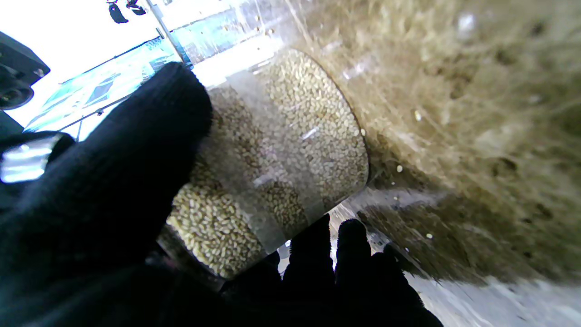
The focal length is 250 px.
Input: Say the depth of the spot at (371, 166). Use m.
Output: About 0.106m.
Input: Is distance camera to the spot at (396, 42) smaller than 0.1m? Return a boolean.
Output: True
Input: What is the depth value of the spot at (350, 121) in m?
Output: About 0.096m.
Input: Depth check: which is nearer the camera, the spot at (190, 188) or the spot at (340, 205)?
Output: The spot at (190, 188).
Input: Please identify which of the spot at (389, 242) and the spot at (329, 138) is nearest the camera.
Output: The spot at (329, 138).
